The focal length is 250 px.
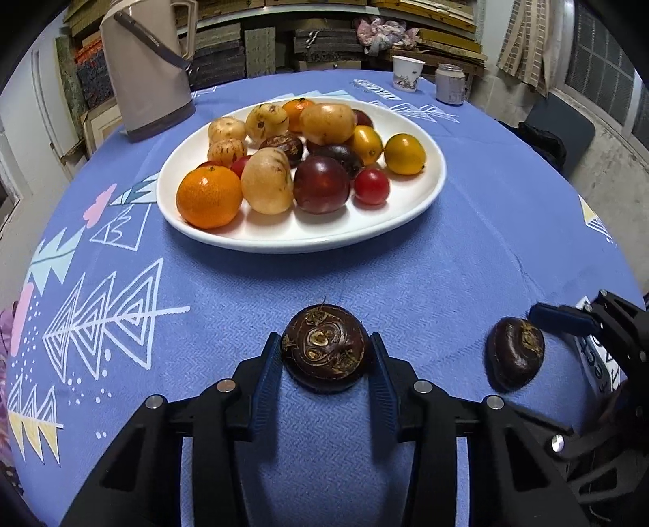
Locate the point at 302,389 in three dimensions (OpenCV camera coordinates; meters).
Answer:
(-0.012, 0.058, 0.118)

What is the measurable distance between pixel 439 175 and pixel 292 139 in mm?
133

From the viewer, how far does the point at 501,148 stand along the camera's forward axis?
29.0cm

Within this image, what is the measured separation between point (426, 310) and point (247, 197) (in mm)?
134

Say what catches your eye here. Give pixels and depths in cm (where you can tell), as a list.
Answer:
- white paper cup [407,73]: 39.0 cm
- tall beige thermos jug [146,69]

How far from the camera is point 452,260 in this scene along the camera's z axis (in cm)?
16.4

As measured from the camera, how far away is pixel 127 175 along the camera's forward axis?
0.25 meters

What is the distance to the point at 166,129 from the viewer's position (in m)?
0.34

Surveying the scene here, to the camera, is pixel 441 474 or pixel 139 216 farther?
pixel 139 216

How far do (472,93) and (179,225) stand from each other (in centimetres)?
205.4

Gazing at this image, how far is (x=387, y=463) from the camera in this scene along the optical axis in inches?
3.74

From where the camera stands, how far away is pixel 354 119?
165mm

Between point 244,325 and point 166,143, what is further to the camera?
point 166,143

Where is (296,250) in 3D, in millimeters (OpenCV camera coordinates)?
(-15, -13, 130)

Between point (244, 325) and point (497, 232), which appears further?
point (497, 232)

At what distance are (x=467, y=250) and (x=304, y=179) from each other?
0.13m

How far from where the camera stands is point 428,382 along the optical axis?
0.256 feet

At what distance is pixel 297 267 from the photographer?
161 mm
